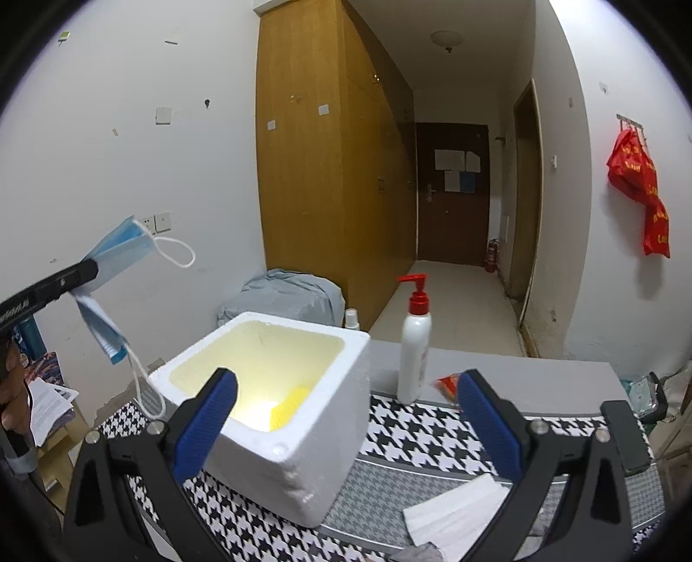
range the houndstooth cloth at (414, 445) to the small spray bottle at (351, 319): 211 mm.
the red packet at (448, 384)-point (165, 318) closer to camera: The red packet at (448, 384).
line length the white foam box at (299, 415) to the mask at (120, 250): 206 mm.
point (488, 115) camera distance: 2622 mm.
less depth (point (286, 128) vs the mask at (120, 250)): The mask at (120, 250).
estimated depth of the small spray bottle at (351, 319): 409 mm.
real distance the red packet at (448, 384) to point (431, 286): 2617 mm.
